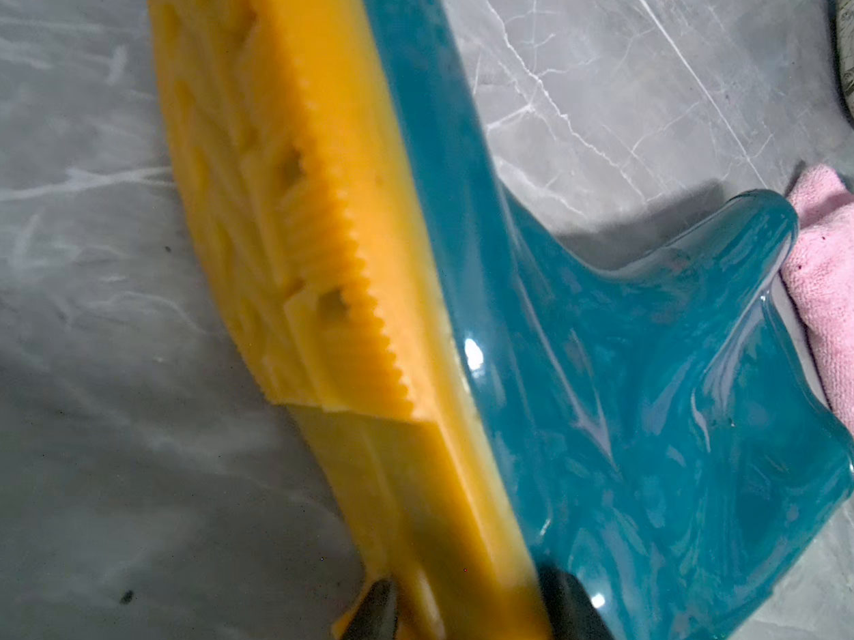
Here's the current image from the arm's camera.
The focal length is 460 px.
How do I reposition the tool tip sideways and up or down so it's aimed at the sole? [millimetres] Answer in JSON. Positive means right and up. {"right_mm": -6, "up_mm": 25}
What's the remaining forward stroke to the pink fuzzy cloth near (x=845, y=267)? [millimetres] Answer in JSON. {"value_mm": 234}
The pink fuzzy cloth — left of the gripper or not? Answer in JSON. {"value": false}
